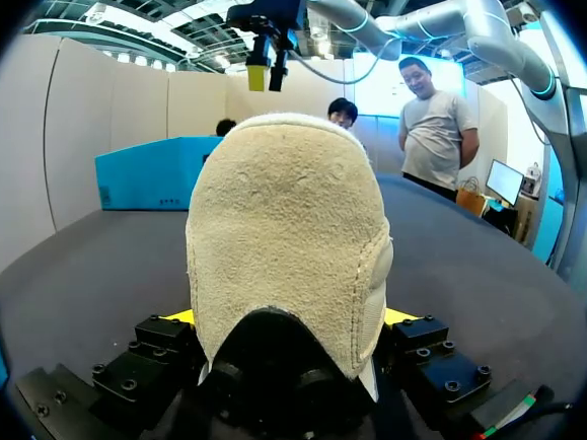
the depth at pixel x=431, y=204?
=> It's roughly 45.1 centimeters from the lens.
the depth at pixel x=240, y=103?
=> It's roughly 234.6 centimeters from the lens.
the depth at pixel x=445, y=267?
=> It's roughly 19.6 centimeters from the lens.
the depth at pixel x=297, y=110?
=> It's roughly 212.3 centimeters from the lens.
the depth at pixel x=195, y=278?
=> It's roughly 6.4 centimeters from the lens.
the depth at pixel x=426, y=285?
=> It's roughly 16.9 centimeters from the lens.
